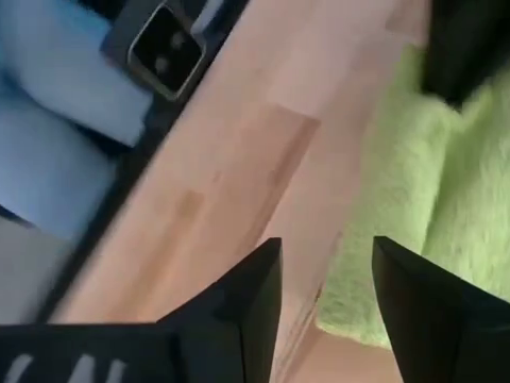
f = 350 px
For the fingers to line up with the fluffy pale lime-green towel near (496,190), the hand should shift 8.2 centimeters right.
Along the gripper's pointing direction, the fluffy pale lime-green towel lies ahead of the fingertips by 5.1 centimeters.
